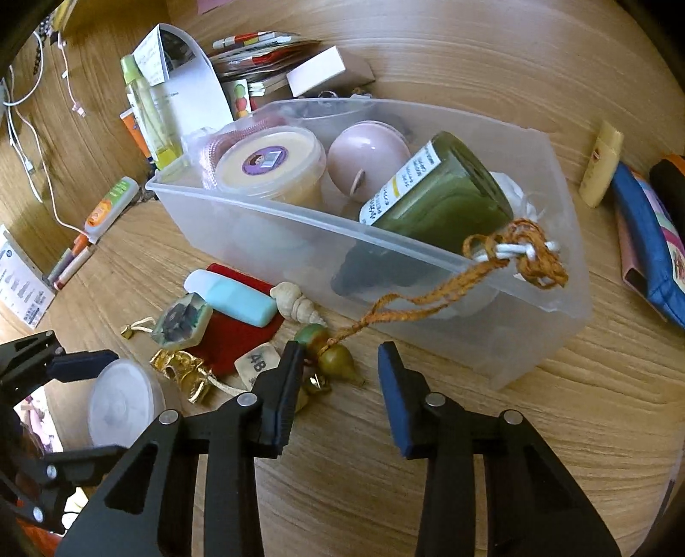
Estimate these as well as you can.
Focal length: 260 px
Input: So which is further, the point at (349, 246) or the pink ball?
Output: The pink ball
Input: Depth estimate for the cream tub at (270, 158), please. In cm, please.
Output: 14.1 centimetres
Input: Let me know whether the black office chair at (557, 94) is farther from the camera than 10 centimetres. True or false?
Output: No black office chair in view, so I can't say.
